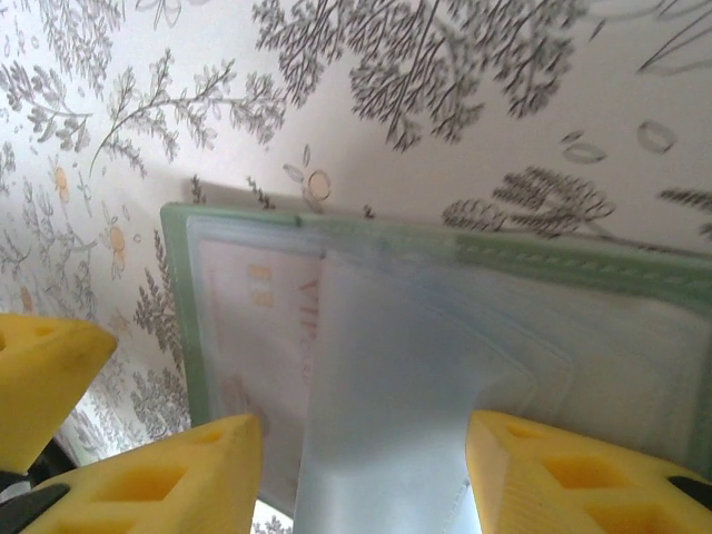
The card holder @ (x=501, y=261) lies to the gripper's right.
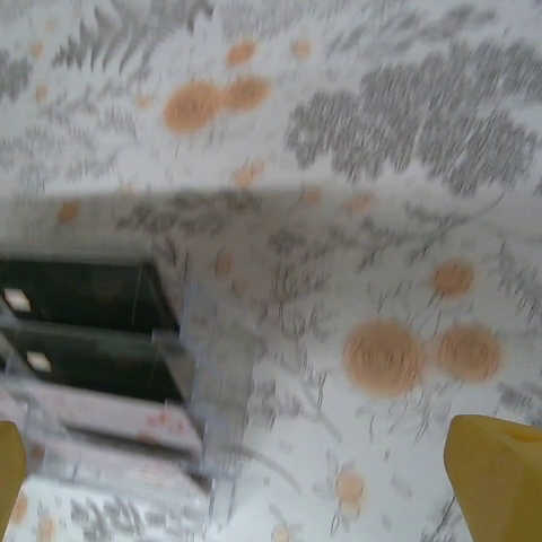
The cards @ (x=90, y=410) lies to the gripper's left.
